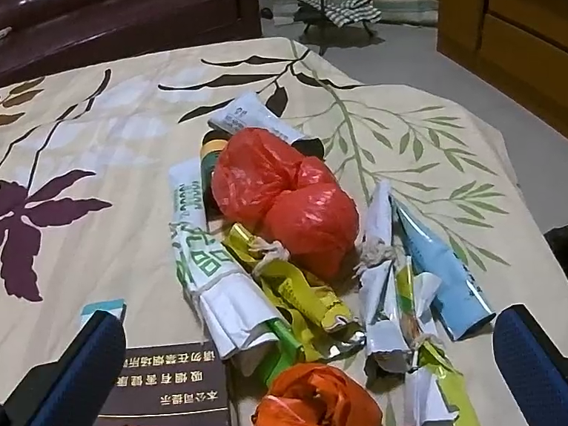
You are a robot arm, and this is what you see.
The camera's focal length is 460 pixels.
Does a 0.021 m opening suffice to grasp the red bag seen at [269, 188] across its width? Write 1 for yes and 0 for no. 0
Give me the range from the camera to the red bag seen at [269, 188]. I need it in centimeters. 23.1 cm
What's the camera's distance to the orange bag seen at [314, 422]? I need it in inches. 5.4 in
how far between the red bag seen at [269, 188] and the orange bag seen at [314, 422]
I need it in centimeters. 12.4 cm
